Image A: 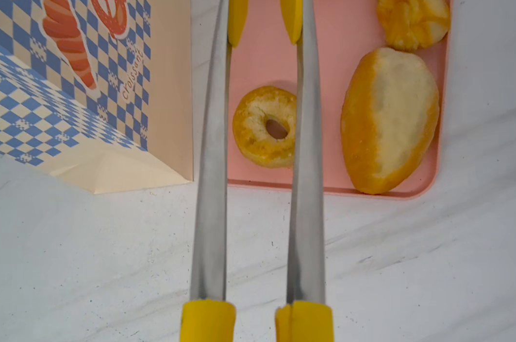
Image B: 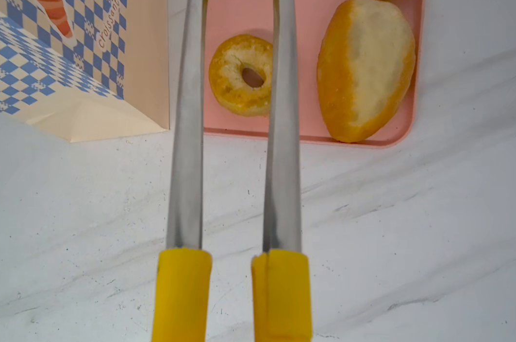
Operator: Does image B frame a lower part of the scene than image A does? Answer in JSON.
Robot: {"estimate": "yes"}
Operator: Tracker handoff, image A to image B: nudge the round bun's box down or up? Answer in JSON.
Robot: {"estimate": "up"}
